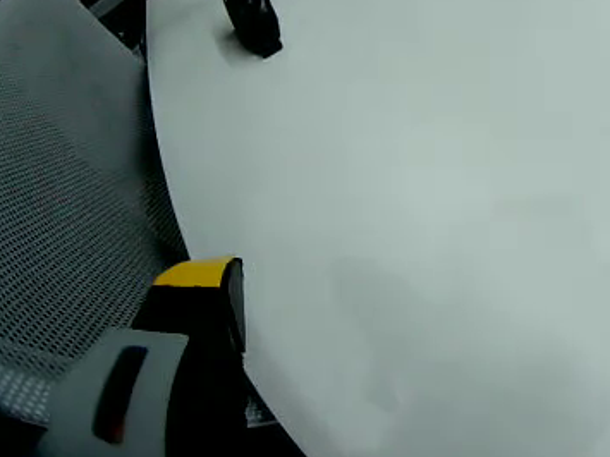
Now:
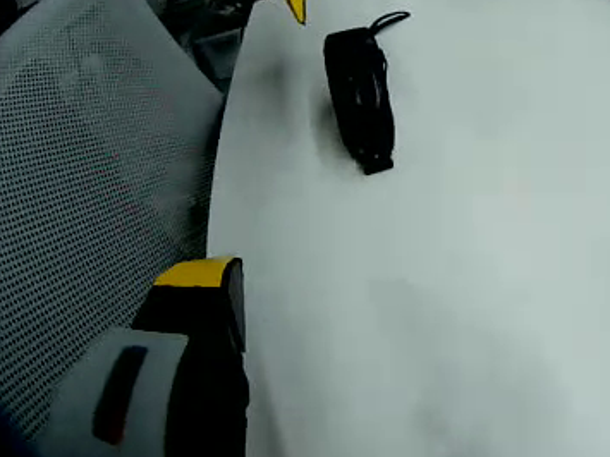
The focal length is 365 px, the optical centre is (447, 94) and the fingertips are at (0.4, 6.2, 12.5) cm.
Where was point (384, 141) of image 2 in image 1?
[272, 33]
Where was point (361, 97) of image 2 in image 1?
out of view
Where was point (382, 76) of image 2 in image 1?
out of view
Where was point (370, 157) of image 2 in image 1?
[265, 47]
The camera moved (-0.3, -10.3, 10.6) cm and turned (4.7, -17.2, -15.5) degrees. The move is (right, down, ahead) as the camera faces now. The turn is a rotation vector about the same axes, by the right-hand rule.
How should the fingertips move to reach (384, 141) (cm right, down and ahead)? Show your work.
Match in image 1: (272, 33)
Lens distortion: too large to triangulate
Estimated depth ~ 28.0 cm
Right of the camera ~ -5.0 cm
Down from the camera ~ 3.7 cm
From the fingertips = (right, down, depth) - fingertips = (-5.0, 3.7, 28.0) - (0.4, 6.2, 12.5) = (-5.4, -2.5, 15.5) cm
Between the fingers? no
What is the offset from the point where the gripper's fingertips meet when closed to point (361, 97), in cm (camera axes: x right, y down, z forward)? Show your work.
Match in image 1: out of view, so can't triangulate
Estimated depth ~ 26.9 cm
Right of the camera ~ -6.5 cm
Down from the camera ~ 0.2 cm
From the fingertips = (right, down, depth) - fingertips = (-6.5, 0.2, 26.9) - (0.4, 6.2, 12.5) = (-6.9, -6.0, 14.4) cm
Between the fingers? no
